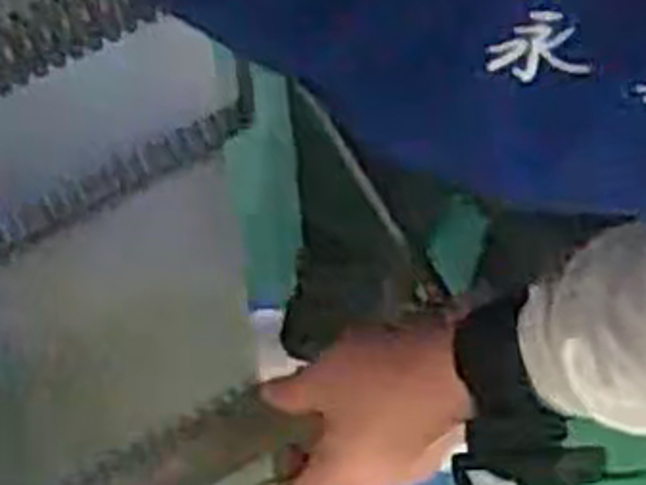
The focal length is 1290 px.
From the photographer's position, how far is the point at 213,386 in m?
0.975

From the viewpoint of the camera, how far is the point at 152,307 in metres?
0.987

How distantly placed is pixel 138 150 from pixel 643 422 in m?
0.564

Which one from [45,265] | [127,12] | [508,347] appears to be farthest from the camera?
[45,265]

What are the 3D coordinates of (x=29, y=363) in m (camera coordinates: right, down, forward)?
(-0.222, 0.091, 0.963)

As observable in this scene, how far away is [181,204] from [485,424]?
1.518 ft

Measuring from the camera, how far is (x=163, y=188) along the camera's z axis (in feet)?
3.297

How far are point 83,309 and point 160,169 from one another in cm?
12.5

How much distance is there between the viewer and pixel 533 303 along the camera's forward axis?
567 millimetres

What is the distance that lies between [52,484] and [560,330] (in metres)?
0.513

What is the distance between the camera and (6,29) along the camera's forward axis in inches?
31.78

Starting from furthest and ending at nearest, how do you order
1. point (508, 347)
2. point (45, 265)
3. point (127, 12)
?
point (45, 265)
point (127, 12)
point (508, 347)

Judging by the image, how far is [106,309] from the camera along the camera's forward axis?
0.985 metres

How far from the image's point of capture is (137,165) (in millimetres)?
1006

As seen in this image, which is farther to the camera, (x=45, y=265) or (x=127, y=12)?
(x=45, y=265)

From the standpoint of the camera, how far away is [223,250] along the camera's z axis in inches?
39.50

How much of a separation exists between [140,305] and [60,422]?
0.354ft

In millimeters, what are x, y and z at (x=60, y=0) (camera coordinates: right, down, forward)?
(-168, -155, 818)

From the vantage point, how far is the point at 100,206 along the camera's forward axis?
39.36 inches

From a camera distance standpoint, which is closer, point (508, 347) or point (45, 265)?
point (508, 347)

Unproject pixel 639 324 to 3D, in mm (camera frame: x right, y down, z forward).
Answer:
(124, 33, 521)

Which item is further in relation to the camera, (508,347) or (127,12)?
(127,12)

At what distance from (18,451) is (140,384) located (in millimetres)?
104
